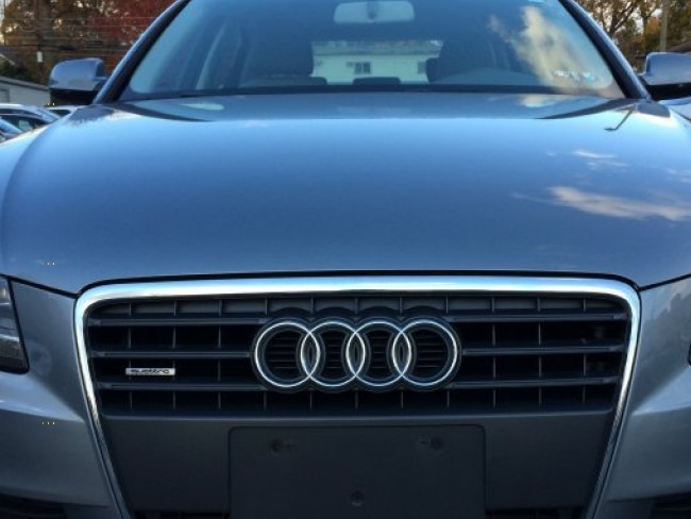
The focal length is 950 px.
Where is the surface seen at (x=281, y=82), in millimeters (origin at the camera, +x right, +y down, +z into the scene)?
(-177, -488, 2656)

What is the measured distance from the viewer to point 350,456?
4.73ft

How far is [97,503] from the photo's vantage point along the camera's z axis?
150 centimetres

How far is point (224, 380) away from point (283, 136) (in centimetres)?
65

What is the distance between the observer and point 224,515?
58.7 inches

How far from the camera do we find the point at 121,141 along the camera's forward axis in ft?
6.61

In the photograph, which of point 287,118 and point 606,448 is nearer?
point 606,448

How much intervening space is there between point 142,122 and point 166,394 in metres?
0.90

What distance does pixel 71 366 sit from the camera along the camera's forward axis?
1.51 meters

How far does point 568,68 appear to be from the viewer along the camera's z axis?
8.96ft

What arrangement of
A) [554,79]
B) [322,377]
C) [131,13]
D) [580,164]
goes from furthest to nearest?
[131,13], [554,79], [580,164], [322,377]

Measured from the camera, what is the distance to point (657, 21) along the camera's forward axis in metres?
44.2

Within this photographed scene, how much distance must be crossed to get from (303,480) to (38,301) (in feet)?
1.70

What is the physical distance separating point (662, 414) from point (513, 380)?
0.79ft

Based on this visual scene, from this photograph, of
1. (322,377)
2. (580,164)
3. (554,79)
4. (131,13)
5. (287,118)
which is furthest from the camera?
(131,13)

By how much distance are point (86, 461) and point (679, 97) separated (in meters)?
2.46

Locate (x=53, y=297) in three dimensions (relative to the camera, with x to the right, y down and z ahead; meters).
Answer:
(-0.47, 0.06, 1.54)

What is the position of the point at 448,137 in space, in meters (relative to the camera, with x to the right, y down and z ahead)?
(0.21, -0.25, 1.93)

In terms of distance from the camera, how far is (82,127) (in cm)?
222

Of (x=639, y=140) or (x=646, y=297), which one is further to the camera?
(x=639, y=140)

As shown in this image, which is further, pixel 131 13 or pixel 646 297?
pixel 131 13

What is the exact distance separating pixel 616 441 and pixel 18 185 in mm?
1168

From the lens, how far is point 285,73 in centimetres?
270
